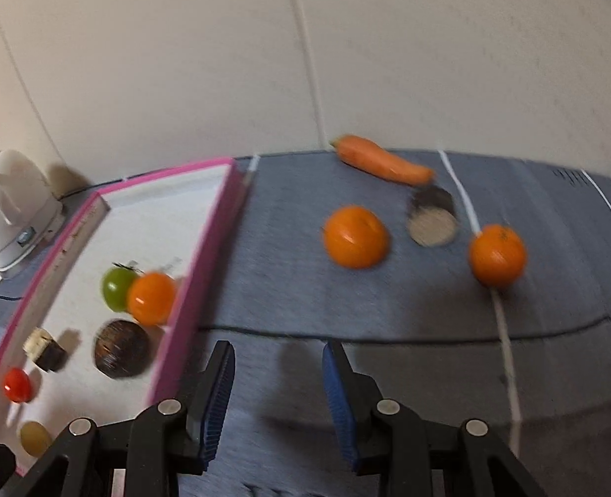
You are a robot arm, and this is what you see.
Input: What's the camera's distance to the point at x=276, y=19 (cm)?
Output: 21.7 centimeters.
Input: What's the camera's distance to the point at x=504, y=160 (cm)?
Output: 26.5 centimeters.
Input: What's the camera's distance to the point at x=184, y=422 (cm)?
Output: 7.0 centimeters.
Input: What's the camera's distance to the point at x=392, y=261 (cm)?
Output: 19.8 centimeters.
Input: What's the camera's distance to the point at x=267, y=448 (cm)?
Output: 12.5 centimeters.
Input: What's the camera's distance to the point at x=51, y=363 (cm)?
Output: 15.9 centimeters.
